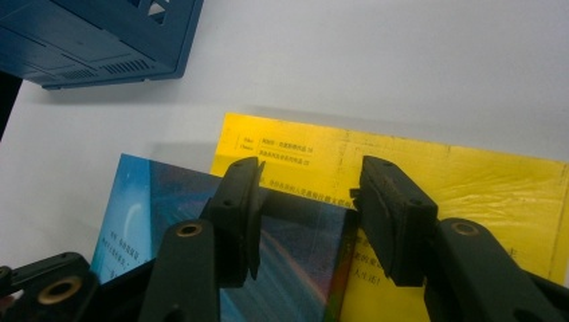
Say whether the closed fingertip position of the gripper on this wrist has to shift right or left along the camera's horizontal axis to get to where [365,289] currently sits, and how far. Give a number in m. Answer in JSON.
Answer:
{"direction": "right", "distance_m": 0.020}

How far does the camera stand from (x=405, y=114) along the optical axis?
12.5cm

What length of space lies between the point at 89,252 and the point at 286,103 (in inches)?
7.78

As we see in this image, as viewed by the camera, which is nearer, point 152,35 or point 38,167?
point 152,35

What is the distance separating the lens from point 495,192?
0.294 feet

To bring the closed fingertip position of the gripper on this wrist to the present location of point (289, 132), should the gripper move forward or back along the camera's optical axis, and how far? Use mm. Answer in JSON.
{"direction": "forward", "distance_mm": 18}

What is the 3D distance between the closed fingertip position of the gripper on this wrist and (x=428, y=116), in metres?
0.057

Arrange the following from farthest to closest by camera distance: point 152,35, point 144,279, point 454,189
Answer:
point 152,35, point 454,189, point 144,279

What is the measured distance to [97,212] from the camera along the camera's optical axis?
0.233 meters

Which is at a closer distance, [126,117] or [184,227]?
[184,227]

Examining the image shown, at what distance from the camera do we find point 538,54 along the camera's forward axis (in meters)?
0.105

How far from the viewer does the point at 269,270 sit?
0.290 ft

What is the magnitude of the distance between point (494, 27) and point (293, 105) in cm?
9.2

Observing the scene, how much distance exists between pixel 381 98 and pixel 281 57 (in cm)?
6.6

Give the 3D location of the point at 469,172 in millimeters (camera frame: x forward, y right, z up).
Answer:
(94, 60, -4)

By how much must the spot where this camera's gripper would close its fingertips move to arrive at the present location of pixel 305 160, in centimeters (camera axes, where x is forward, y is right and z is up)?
(1.1, 0.0, 0.7)

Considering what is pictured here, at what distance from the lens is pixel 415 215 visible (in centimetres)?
6.6

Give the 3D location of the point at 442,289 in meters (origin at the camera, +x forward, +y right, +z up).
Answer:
(0.062, 0.034, -0.027)

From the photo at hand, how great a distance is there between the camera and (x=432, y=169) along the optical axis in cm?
9.9

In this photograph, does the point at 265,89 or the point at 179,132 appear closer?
the point at 265,89

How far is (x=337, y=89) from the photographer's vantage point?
144mm

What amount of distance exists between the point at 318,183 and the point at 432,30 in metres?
0.084

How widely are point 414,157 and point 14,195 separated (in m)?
0.418

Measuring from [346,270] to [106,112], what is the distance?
252 mm

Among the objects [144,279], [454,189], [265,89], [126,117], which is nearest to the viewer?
[144,279]

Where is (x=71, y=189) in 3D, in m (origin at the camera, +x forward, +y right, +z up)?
(0.262, -0.192, -0.026)

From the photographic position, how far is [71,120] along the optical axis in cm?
29.2
